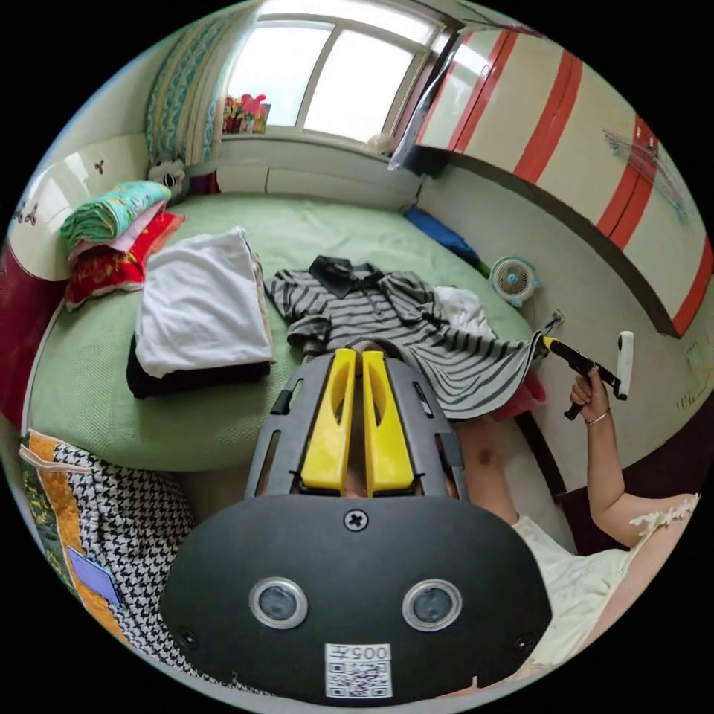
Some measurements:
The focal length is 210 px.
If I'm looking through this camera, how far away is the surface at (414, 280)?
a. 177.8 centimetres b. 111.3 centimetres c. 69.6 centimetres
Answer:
c. 69.6 centimetres
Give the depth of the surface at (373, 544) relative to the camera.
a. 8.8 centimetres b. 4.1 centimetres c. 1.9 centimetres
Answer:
b. 4.1 centimetres
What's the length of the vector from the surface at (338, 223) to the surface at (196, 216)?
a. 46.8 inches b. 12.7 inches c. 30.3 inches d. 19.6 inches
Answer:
c. 30.3 inches
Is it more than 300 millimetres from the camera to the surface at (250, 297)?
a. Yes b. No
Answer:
a. Yes
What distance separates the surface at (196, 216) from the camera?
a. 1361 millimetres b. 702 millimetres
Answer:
b. 702 millimetres
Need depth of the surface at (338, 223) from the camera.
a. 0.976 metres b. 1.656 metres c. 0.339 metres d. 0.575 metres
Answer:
a. 0.976 metres
